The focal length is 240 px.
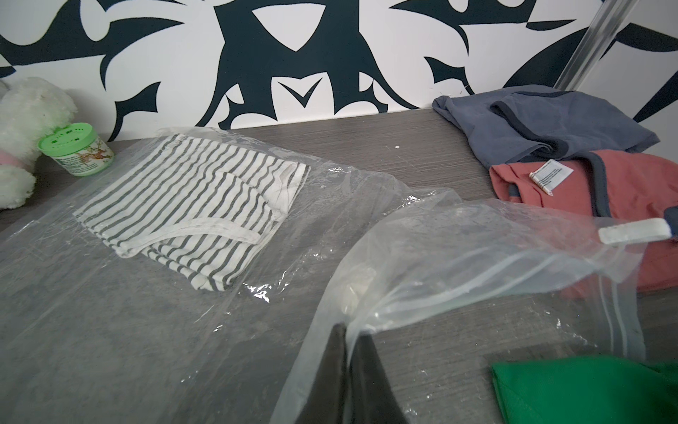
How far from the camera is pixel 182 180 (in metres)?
0.36

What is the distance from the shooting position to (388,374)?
0.22 metres

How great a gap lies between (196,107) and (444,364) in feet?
1.78

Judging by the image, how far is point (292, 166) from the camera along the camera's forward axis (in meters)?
0.39

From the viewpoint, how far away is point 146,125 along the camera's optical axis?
0.46m

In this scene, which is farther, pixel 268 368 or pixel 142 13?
pixel 142 13

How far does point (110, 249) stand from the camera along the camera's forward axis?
293 mm

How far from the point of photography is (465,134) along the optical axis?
430mm

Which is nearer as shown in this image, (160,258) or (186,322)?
(186,322)

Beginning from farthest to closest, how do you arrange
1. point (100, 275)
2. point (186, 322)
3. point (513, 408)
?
1. point (100, 275)
2. point (186, 322)
3. point (513, 408)

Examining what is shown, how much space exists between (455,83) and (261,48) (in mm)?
404

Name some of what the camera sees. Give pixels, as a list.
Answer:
- vacuum bag (476, 257)

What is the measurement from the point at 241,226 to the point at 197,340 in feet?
0.42

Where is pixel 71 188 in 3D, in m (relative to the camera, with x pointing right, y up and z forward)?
(-0.412, 0.024, 0.358)

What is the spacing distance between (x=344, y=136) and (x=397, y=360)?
13.93 inches

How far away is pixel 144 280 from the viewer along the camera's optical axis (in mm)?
269

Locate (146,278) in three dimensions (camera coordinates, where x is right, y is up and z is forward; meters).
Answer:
(-0.225, -0.078, 0.270)

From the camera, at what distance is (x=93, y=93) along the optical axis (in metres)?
0.41
